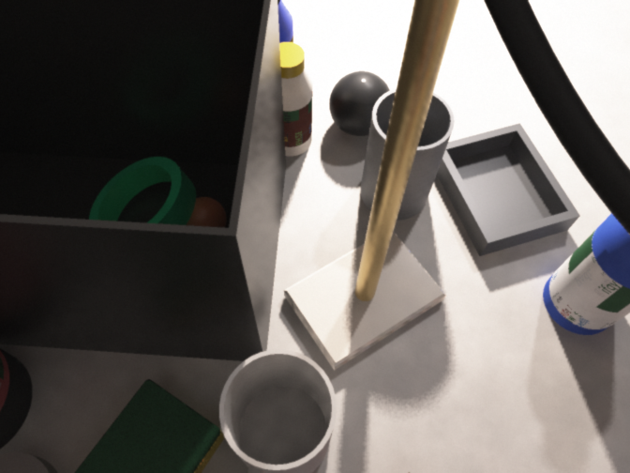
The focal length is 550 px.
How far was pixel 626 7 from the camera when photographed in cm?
66.9

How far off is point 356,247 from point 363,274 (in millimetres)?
85

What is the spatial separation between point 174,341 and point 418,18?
0.300 meters

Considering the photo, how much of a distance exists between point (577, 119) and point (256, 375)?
0.925 feet

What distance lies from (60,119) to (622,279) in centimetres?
48.2

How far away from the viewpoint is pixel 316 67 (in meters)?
0.615

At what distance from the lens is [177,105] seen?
0.473 meters

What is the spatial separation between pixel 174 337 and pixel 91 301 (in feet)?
0.251

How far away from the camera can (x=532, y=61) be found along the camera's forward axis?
18.2 cm

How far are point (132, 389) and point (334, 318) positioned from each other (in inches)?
6.86

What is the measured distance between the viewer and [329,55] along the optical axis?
624mm

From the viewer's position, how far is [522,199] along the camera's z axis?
1.743 feet

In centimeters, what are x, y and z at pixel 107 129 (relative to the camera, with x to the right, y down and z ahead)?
(-19.4, -10.0, 50.6)

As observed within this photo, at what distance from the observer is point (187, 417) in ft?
1.323

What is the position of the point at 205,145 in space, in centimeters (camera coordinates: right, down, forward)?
(-10.5, -8.6, 52.1)

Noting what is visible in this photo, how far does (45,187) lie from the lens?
0.530 meters

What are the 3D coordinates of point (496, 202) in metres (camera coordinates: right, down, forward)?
(0.174, -0.033, 0.529)

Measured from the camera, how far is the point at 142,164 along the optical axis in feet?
1.637
